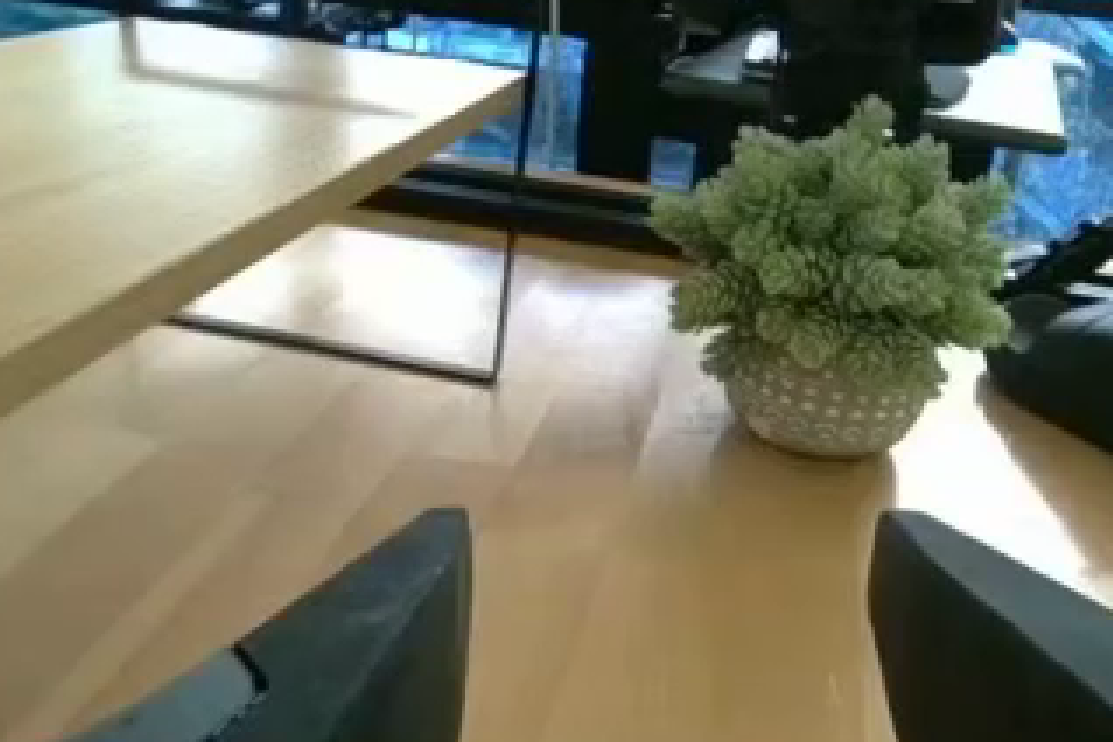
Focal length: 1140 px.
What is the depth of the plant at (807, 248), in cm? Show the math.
Actual size ≈ 13.3 cm
Edge pixels: (684, 248), (1002, 248)
Size in pixels = 1002 − 684 = 318 px
Distance from the camera = focal length × actual size ÷ size in pixels = 1140 × 13.3 ÷ 318 = 47.7 cm
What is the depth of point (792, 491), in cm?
46.9
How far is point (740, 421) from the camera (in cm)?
53.0
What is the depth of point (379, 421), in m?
0.49
